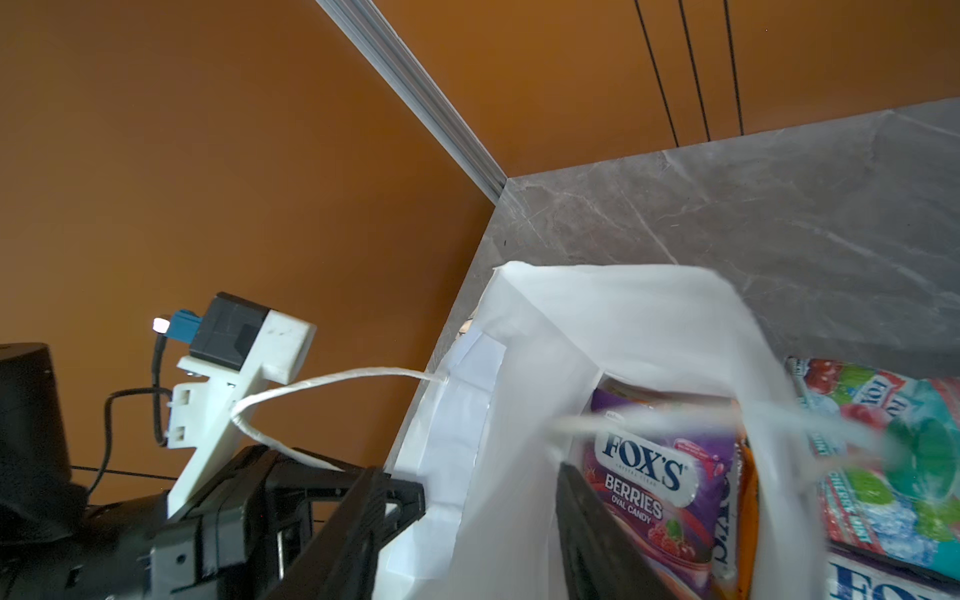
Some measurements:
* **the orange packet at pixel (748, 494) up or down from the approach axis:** down
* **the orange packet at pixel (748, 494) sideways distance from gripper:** right: 20.0 centimetres
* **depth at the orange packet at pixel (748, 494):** 23.8 centimetres
